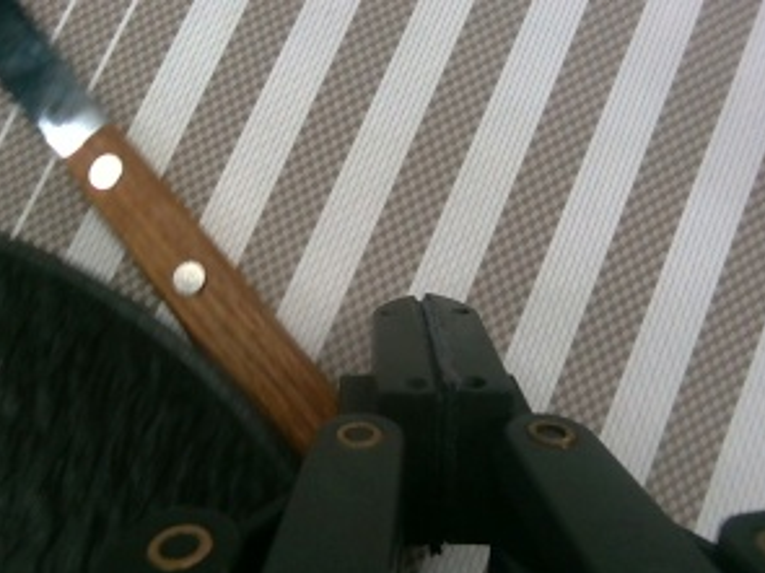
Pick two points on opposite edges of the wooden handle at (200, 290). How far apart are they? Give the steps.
Real span: about 1.4 cm
Endpoints: (174, 312), (233, 265)
Apparent span = sqrt((233 - 174)^2 + (312 - 265)^2) = 75 px
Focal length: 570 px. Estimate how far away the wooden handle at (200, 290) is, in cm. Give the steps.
Distance = focal length * real span / apparent span = 570 * 1.4 / 75 = 10.6 cm
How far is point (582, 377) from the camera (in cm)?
11.1
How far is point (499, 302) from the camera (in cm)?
11.3
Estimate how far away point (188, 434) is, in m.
0.090
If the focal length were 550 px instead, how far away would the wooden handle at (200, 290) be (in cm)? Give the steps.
Distance = focal length * real span / apparent span = 550 * 1.4 / 75 = 10.3 cm
